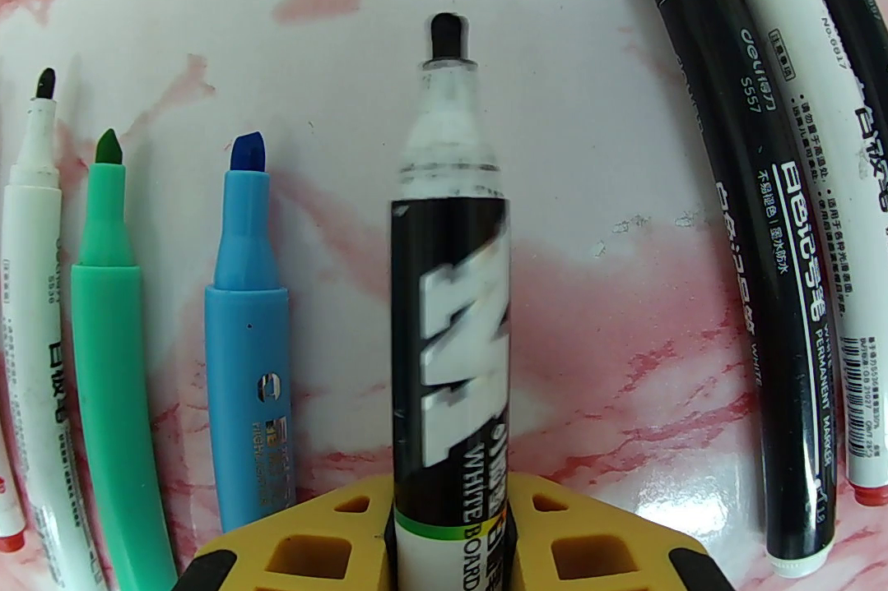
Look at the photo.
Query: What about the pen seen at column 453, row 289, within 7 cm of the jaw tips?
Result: yes
